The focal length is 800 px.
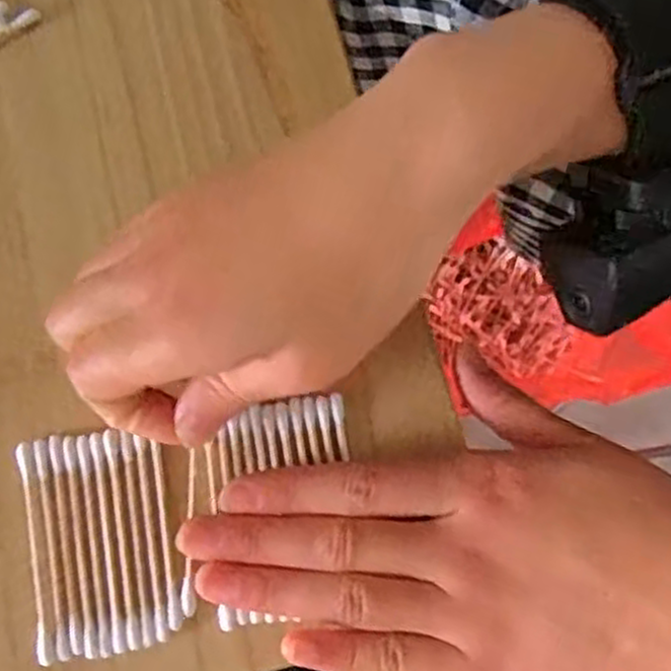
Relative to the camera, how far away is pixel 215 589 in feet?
0.816

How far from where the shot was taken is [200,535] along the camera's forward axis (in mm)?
253

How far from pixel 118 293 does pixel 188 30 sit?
0.421 feet

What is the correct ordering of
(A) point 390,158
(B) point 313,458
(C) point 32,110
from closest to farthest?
(A) point 390,158
(B) point 313,458
(C) point 32,110

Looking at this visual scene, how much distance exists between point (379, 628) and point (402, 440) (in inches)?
2.42

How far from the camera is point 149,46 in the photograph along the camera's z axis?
0.997 ft

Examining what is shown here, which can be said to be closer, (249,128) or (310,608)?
(310,608)

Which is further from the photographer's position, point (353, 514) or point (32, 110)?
point (32, 110)

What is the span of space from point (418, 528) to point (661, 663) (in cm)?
7.7

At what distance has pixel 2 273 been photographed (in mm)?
283

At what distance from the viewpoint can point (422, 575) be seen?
245 mm

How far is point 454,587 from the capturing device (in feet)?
0.796

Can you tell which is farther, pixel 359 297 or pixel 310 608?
pixel 310 608

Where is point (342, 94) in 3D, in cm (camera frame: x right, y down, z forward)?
(0.2, -9.0, 30.2)

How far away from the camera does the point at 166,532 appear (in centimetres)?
26.3

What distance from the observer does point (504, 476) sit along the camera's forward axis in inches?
9.84

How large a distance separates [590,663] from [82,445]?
17.3 cm

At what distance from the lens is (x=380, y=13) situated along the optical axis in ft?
1.045

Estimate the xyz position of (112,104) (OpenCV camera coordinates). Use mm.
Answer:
(-84, -86, 299)

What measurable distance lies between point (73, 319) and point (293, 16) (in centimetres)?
14.9

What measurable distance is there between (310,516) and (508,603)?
6.6cm

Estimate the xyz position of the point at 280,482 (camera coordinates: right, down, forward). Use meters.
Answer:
(-0.018, 0.048, 0.259)

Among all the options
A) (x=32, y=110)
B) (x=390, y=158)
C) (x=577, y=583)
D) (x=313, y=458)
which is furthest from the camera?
(x=32, y=110)
